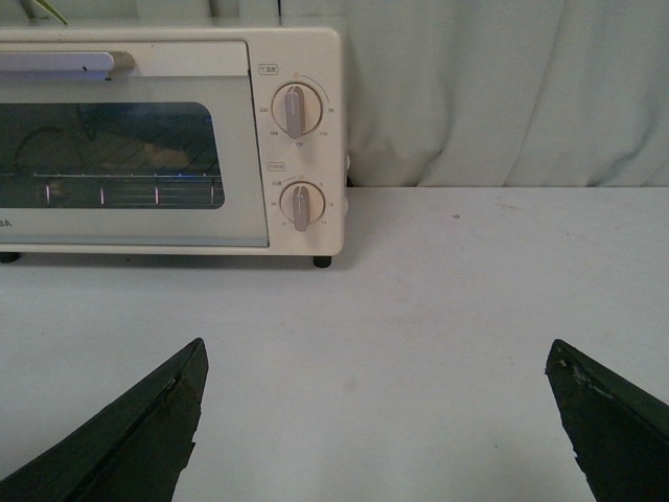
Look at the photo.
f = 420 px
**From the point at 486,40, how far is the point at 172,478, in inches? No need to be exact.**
19 inches

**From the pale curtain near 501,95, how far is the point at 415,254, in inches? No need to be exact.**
9 inches

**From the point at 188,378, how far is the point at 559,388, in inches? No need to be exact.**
3 inches

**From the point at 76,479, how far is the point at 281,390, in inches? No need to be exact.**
9 inches

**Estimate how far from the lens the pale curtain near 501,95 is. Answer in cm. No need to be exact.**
47 centimeters

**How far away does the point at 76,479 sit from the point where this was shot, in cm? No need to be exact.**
6 centimeters

